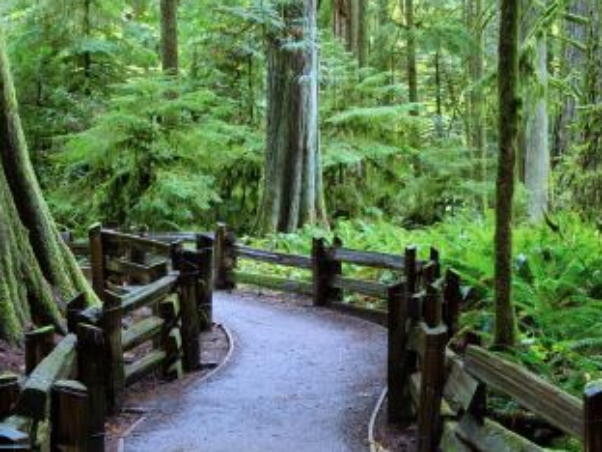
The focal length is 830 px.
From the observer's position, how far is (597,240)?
11486 mm

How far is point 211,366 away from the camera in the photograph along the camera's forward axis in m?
10.3

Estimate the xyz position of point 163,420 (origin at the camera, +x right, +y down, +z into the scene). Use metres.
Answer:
(-1.34, 1.89, 8.13)

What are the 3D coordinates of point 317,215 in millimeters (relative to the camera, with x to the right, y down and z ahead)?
(382, -237, 18897)

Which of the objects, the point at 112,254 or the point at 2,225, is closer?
the point at 2,225

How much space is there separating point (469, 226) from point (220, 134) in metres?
8.67

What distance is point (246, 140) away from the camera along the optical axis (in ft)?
72.2

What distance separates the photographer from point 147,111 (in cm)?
1868

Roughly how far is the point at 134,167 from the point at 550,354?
42.9 ft

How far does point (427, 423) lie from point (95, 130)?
1387 centimetres

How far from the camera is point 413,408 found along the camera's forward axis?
308 inches

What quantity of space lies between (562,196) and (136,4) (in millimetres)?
17677

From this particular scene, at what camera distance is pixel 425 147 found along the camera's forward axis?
24.6 metres

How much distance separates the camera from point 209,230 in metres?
21.3

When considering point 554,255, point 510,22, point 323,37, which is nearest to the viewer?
point 510,22

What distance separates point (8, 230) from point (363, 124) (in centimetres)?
1321

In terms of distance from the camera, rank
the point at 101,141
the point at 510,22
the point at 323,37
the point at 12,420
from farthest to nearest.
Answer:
the point at 323,37
the point at 101,141
the point at 510,22
the point at 12,420

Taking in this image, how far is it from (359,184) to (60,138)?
773cm

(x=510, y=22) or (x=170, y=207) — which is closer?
(x=510, y=22)

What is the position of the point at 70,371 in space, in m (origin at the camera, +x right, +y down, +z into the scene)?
(-1.54, 0.98, 5.66)

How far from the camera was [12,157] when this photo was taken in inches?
394

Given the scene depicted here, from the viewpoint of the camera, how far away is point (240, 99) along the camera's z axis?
81.1ft

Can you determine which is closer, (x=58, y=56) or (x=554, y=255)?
(x=554, y=255)
